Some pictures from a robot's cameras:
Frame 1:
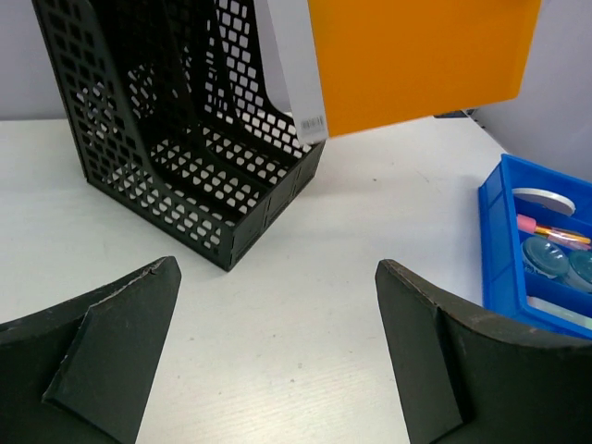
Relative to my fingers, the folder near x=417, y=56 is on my right.
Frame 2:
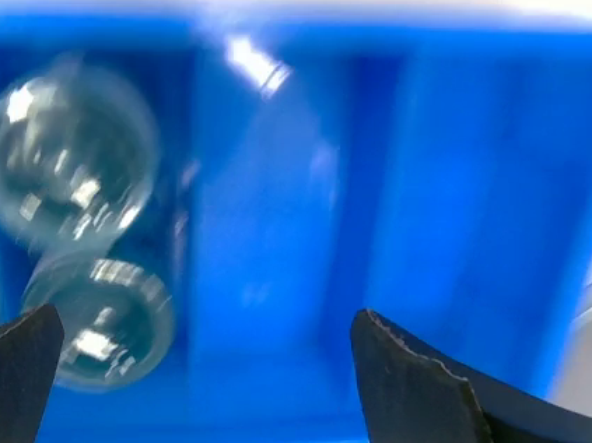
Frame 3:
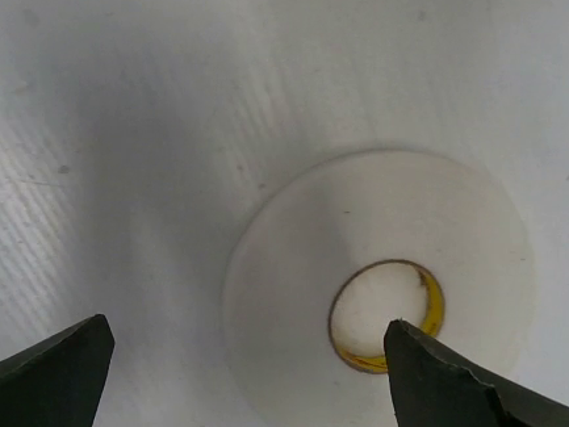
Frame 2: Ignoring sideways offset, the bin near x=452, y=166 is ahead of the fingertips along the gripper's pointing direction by 15 cm.
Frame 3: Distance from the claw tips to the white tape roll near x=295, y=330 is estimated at 3 cm.
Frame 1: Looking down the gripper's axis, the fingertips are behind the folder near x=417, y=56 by 28 cm.
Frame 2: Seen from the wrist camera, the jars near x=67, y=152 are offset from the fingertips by 5 cm to the left.
